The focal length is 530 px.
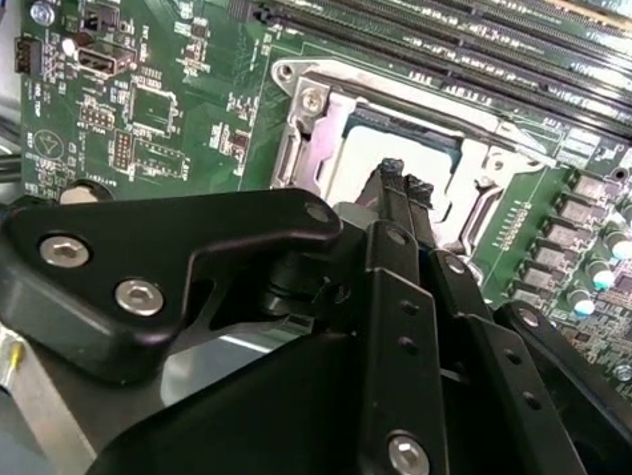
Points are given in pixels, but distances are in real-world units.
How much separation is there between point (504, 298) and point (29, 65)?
203mm

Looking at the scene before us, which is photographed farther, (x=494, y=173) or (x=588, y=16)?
(x=494, y=173)

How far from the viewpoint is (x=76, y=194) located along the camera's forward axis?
218 mm

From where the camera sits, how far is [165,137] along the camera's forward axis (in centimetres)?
20.6

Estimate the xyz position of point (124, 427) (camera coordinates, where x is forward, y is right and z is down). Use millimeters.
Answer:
(68, -24, 24)

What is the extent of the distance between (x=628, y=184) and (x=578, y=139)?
1.06 inches

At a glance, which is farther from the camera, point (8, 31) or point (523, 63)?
point (8, 31)

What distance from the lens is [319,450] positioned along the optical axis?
6.7 cm

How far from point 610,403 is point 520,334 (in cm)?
2.1

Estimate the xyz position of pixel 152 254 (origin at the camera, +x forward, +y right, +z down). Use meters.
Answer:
(0.081, -0.024, 0.003)

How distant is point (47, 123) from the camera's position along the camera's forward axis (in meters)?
0.212

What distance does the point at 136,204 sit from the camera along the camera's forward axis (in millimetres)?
90

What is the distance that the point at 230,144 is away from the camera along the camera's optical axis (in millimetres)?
203

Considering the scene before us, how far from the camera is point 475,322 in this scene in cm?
9.7

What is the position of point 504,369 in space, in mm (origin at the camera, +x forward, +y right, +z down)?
(85, 31, 22)

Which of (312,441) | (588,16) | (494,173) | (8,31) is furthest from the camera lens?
(8,31)

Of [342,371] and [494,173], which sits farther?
[494,173]

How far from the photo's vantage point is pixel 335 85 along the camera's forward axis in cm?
18.2

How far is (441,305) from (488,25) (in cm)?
10.4

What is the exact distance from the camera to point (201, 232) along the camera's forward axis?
0.091 metres

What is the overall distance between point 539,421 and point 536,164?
0.130 metres

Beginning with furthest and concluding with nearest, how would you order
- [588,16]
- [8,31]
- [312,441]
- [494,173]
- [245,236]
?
[8,31]
[494,173]
[588,16]
[245,236]
[312,441]

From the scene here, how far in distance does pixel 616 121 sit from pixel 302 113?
0.108m
